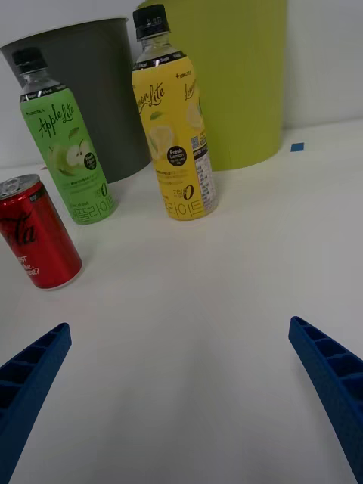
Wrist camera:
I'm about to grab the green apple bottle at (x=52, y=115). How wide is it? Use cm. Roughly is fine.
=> About 6 cm.
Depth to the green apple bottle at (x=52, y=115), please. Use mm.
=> About 329 mm.
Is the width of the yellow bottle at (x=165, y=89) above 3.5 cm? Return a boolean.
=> True
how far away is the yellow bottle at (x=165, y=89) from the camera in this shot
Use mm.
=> About 272 mm.
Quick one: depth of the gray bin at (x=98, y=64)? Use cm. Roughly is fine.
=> About 43 cm.
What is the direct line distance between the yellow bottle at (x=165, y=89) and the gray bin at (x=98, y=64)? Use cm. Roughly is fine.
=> About 22 cm.
